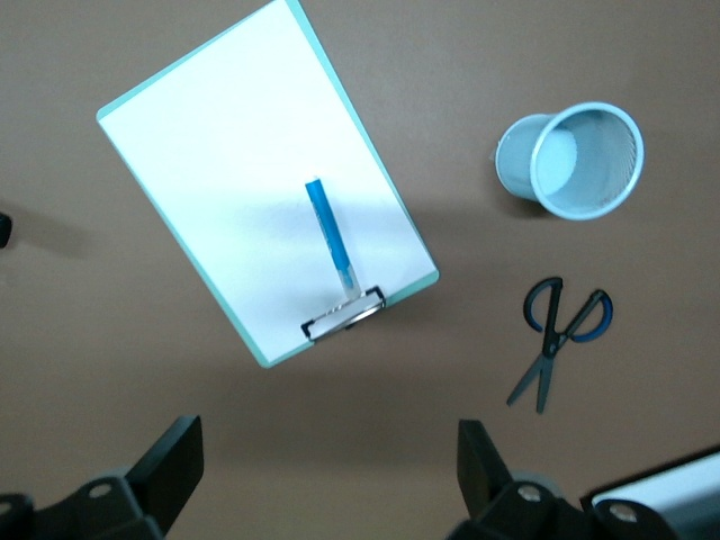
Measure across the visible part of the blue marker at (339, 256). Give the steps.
Actual size ≈ 13.0 cm
Edges: (312, 181), (355, 298)
Size in the image = √((355 - 312)² + (298 - 181)²) = 125 px
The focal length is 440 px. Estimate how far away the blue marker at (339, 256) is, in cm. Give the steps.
Depth = focal length · actual size / size in the image = 440 · 13.0 / 125 = 45.8 cm
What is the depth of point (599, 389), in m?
0.500
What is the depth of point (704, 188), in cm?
44.2
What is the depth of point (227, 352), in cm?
48.3
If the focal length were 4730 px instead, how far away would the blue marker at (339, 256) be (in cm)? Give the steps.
Depth = focal length · actual size / size in the image = 4730 · 13.0 / 125 = 491.9 cm
